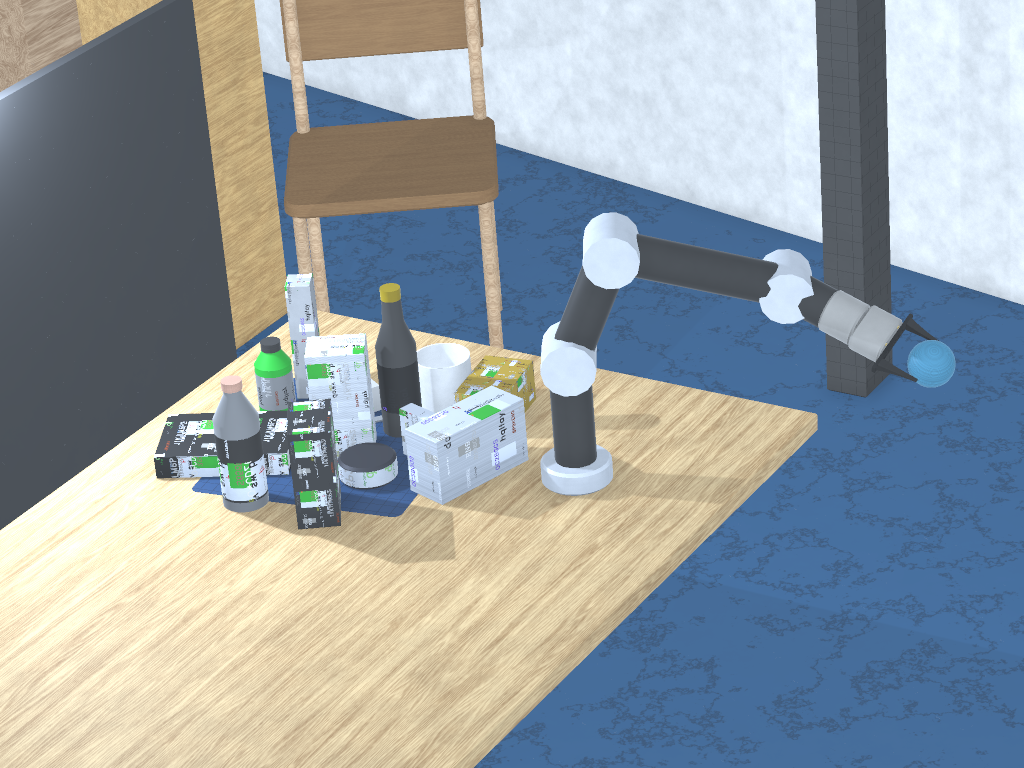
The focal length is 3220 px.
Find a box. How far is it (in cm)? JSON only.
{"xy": [301, 323], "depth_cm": 481.2}
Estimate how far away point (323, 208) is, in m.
6.548
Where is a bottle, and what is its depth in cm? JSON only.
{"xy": [274, 376], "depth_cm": 478.5}
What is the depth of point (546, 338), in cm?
450.5
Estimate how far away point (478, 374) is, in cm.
475.6
